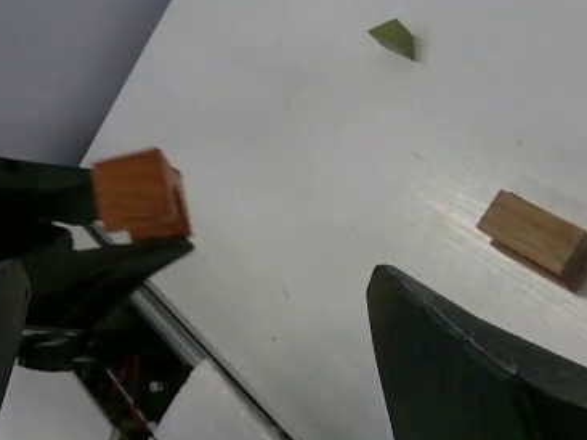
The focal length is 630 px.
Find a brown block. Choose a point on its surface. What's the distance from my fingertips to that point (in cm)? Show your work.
Where the fingertips would meet: at (194, 277), depth ≈ 14.9 cm
Brown block: at (549, 244), depth ≈ 37.6 cm
Ahead = object depth - fingertip depth = 37.6 - 14.9 = 22.7 cm
Right of the fingertips ≈ 20.4 cm
Down from the fingertips ≈ 1.0 cm
Straight-line distance = √(ahead² + right² + down²) = √(22.7² + 20.4² + 1.0²) = 30.5 cm
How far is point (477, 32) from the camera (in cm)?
50.2
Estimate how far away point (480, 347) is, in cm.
9.2
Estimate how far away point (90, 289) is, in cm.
30.2
